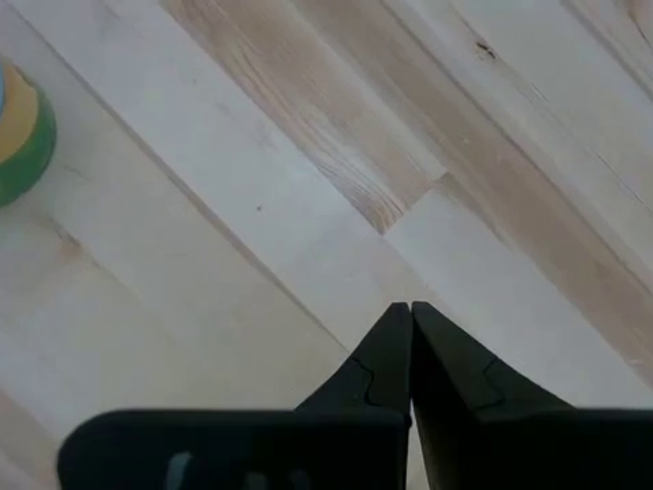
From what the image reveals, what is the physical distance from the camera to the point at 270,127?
18.9 cm

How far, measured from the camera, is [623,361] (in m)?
0.20

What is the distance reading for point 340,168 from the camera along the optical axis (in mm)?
190

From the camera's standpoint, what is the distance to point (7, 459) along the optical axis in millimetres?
163

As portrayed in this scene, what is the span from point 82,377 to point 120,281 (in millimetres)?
37

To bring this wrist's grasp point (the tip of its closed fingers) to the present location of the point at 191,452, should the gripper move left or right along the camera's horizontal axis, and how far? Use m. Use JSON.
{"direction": "left", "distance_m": 0.031}

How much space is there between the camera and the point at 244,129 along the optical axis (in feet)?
0.61

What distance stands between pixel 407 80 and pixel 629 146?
119 millimetres

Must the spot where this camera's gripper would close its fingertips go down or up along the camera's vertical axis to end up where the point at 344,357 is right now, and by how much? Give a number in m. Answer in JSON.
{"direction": "down", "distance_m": 0.027}

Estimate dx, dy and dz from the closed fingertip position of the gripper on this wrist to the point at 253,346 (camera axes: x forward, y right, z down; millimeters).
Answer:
(69, -48, 21)

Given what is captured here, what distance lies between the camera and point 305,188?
187 mm

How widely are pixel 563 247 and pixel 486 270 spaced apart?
0.137ft

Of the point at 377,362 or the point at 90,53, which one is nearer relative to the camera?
the point at 377,362

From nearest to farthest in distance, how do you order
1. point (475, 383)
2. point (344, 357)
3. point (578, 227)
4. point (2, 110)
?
point (475, 383), point (2, 110), point (344, 357), point (578, 227)

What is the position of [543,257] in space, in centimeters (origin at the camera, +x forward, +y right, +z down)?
(19.6, 10.1, 0.6)

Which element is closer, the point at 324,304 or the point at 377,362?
the point at 377,362

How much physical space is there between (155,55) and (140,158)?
0.145 ft

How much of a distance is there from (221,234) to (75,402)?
0.261ft

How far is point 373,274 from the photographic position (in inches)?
7.32

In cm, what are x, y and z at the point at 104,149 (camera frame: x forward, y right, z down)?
(18.0, -8.7, -3.8)

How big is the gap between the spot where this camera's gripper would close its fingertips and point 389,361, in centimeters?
3.7

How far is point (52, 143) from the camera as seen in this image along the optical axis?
0.17 metres

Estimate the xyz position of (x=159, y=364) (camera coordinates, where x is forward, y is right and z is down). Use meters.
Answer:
(0.172, -0.062, 0.045)

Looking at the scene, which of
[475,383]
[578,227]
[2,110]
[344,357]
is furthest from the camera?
[578,227]

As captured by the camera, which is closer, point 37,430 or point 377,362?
point 377,362

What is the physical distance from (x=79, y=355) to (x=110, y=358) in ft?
0.04

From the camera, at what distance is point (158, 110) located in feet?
0.60
